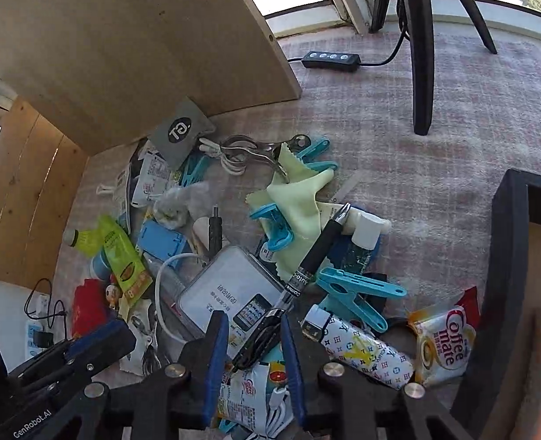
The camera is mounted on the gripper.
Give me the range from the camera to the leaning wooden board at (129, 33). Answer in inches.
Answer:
8.9 inches.
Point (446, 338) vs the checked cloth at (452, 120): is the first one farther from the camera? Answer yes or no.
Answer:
No.
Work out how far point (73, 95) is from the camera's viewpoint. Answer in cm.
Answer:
34.8 centimetres.
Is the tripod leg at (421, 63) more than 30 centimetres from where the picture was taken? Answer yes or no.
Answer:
No.
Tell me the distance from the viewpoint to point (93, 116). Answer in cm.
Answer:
39.5 centimetres.
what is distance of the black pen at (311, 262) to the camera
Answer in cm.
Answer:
17.4 centimetres.
